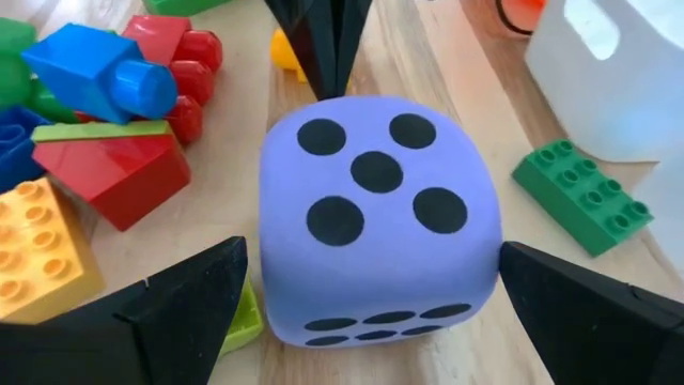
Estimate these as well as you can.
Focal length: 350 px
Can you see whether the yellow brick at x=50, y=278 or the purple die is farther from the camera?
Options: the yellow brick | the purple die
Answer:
the yellow brick
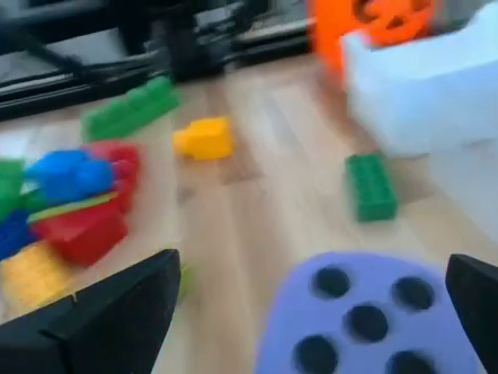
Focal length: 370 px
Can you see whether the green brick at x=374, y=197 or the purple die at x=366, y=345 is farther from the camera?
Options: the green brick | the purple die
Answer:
the green brick
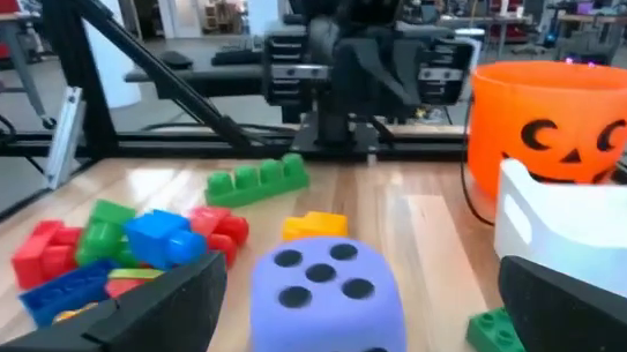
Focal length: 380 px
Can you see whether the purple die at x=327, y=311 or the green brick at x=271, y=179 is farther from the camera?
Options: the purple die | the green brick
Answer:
the green brick
